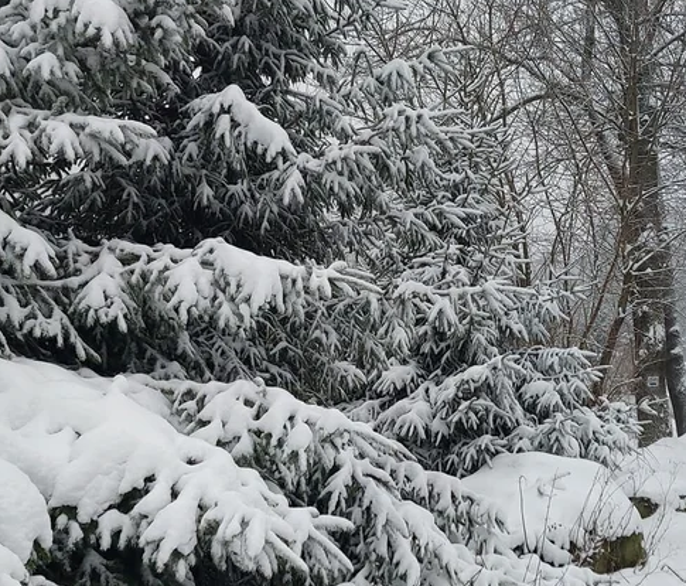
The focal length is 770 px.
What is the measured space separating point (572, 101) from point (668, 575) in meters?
6.05

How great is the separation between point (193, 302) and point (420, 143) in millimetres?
2119

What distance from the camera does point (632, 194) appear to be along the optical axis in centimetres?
977

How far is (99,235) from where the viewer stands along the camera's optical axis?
497 centimetres

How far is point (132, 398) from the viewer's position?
3.79 meters

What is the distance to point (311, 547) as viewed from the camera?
348cm

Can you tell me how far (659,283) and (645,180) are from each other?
228cm

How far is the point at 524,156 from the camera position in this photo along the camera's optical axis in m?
11.1

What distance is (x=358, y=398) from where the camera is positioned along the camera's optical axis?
25.9 ft

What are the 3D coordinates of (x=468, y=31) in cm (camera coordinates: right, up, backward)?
(169, 351, -1051)

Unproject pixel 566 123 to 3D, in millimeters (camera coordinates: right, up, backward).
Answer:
(3090, 2334, -10778)

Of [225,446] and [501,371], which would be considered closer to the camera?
[225,446]

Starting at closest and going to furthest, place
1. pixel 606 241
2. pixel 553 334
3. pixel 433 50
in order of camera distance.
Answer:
pixel 433 50 < pixel 553 334 < pixel 606 241

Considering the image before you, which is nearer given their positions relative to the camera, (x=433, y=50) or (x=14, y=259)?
(x=14, y=259)

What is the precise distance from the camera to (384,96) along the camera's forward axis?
581 centimetres

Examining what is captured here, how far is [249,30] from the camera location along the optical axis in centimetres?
541

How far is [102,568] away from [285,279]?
1.70 m

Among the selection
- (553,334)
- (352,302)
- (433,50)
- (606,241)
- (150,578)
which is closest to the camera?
(150,578)

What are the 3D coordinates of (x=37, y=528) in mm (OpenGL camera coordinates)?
(-1103, -851, -2763)

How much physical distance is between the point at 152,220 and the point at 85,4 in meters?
1.62

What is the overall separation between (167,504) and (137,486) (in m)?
0.16

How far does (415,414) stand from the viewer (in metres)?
7.15
